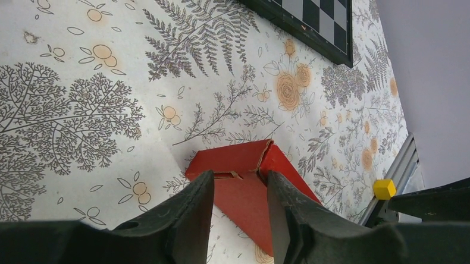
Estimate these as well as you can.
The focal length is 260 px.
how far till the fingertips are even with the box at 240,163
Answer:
1.3 cm.
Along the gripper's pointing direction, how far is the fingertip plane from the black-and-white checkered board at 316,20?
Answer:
23.7 cm.
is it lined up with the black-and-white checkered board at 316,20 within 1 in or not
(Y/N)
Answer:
N.
